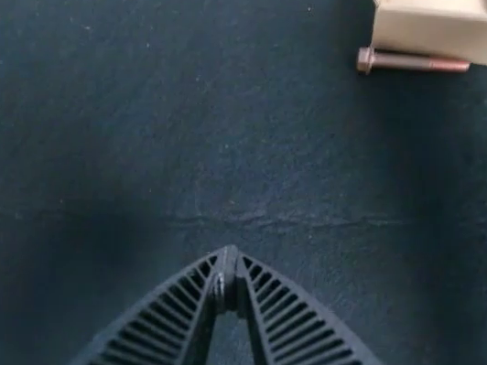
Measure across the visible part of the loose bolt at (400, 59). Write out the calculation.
True span ~ 7.0 cm
Endpoints: (356, 59), (459, 59)
Apparent span = 459 - 356 = 103 px
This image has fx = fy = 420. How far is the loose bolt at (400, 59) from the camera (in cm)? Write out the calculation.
Depth = focal length * true span / apparent span = 420 * 7.0 / 103 = 28.5 cm
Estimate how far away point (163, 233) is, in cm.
26.4
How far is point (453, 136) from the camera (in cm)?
27.3
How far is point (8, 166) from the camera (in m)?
0.282
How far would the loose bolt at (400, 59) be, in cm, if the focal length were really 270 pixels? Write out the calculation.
Depth = focal length * true span / apparent span = 270 * 7.0 / 103 = 18.3 cm
